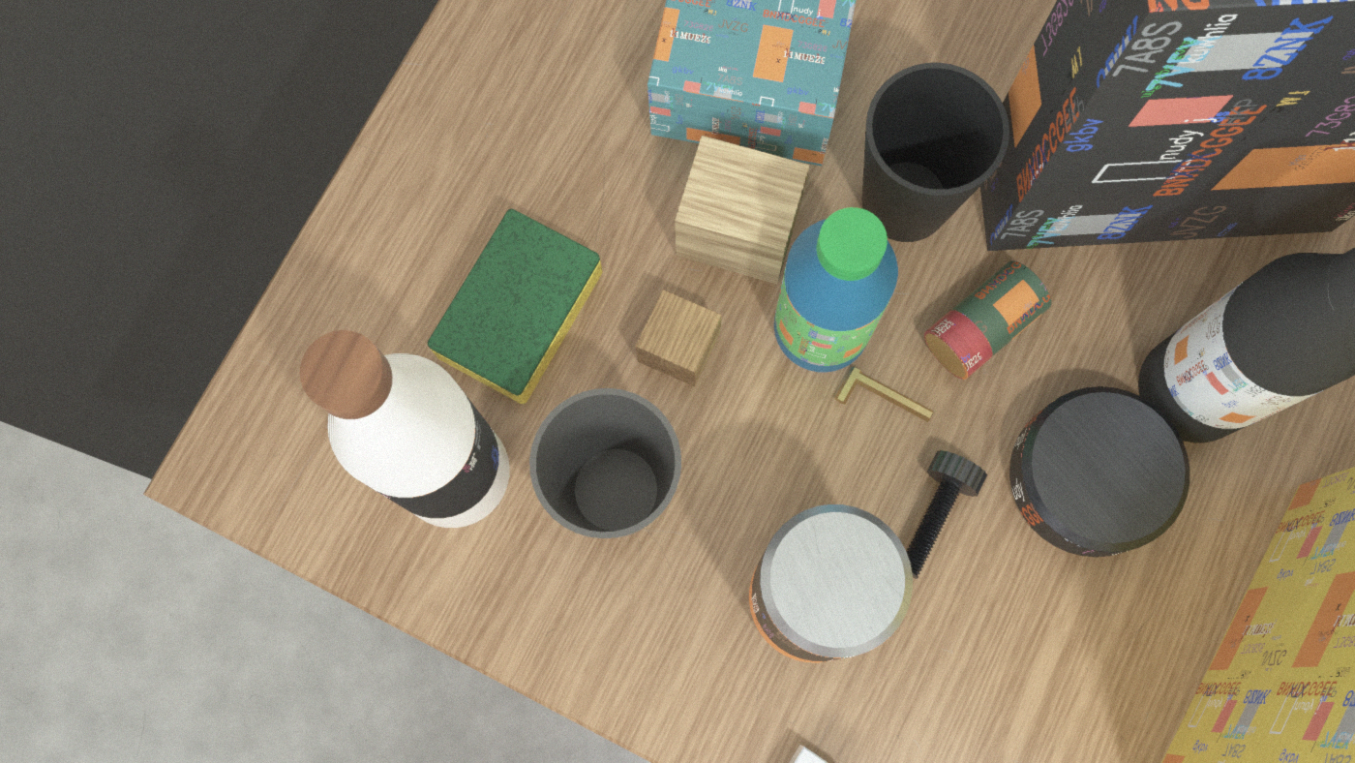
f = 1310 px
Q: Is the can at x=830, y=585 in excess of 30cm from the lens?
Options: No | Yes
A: Yes
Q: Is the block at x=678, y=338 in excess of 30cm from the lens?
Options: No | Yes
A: Yes
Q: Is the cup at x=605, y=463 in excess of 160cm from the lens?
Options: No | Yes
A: No
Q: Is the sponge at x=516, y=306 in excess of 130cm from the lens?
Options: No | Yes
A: No
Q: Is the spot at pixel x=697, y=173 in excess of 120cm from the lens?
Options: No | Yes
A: No
